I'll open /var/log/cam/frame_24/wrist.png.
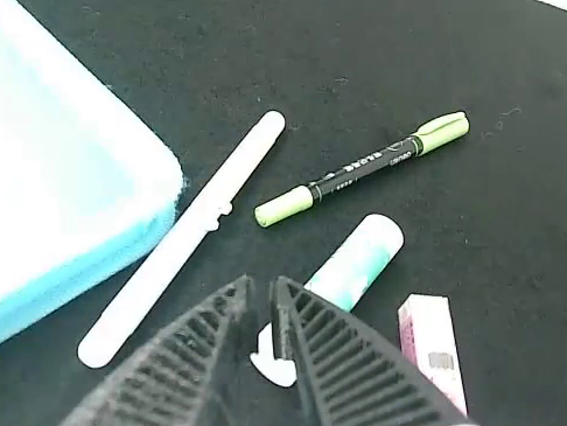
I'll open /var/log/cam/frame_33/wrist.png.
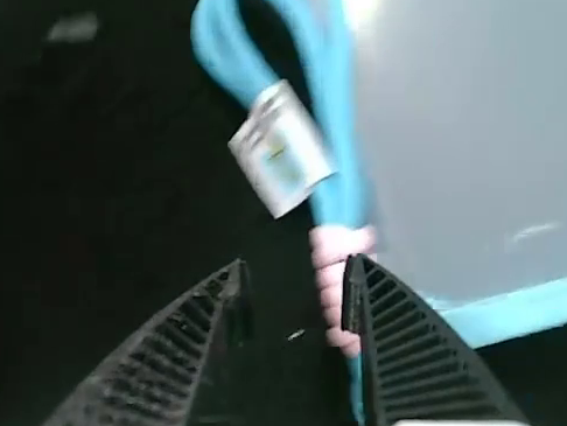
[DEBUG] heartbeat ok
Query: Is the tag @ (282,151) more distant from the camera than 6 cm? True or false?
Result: true
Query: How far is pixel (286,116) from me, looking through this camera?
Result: 15.1 cm
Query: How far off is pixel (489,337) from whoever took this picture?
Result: 14.2 cm
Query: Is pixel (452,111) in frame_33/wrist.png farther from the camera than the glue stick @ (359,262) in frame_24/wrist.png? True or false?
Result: false
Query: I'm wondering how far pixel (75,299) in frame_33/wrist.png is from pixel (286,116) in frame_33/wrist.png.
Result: 8.6 cm
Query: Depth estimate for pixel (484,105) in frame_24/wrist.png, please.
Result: 29.6 cm
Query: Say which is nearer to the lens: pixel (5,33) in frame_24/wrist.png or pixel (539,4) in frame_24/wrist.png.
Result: pixel (5,33) in frame_24/wrist.png
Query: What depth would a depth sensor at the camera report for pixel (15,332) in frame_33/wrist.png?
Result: 16.6 cm
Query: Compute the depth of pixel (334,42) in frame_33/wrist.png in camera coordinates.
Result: 15.5 cm
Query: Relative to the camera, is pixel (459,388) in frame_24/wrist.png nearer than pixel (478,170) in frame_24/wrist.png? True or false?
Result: true
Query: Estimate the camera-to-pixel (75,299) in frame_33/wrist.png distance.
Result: 16.6 cm
